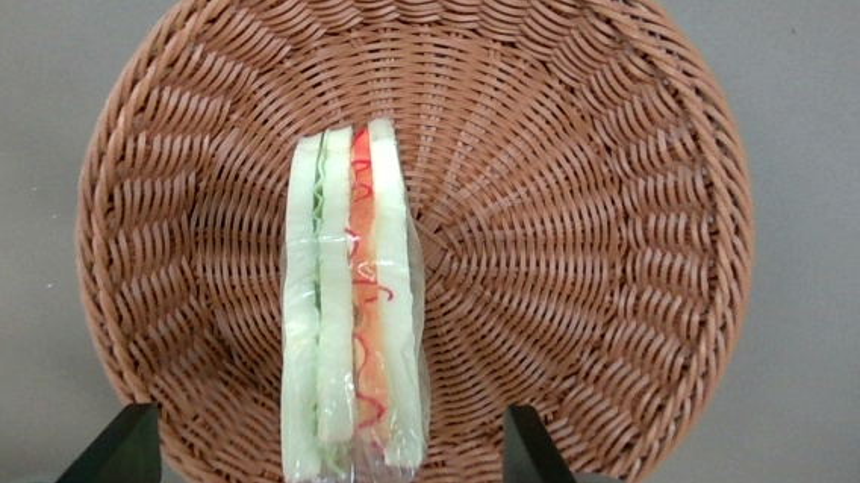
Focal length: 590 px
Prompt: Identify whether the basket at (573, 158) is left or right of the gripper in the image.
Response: Right

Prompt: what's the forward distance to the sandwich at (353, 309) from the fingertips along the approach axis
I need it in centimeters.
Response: Around 5.3cm

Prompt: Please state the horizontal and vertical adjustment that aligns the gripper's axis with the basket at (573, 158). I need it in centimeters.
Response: Right 10.5cm / up 6.4cm

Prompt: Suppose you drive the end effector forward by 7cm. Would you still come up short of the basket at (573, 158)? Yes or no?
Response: Yes

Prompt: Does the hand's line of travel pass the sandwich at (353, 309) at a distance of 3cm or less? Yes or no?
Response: Yes

